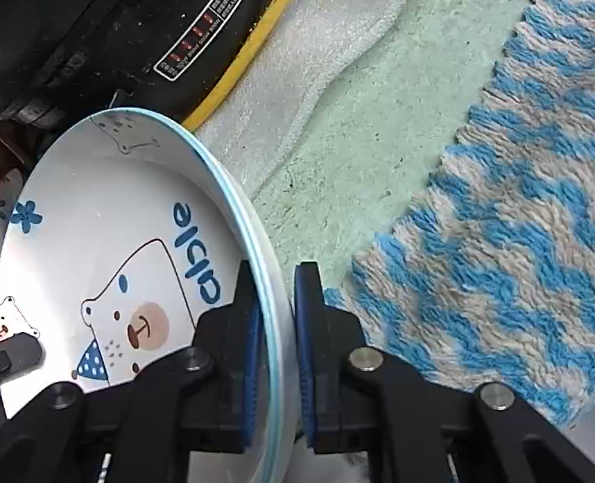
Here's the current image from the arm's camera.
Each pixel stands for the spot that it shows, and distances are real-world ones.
I want to know how far the spot at (472, 243) is from the spot at (230, 261).

~3.1 inches.

I want to know how far the spot at (200, 32) is from the spot at (75, 272).

~5.2 inches.

I want to know how far the spot at (559, 453) is from the spot at (193, 38).

~7.9 inches.

Guess how far the spot at (75, 272) is from the lens.

~7.5 inches.

I'd like the distance from the camera to the spot at (193, 38).

~6.9 inches.

Work out how far the spot at (230, 261) is from the camera's viewpoint.

~5.6 inches.

How far does the camera sit from the spot at (200, 32)?

~6.9 inches.

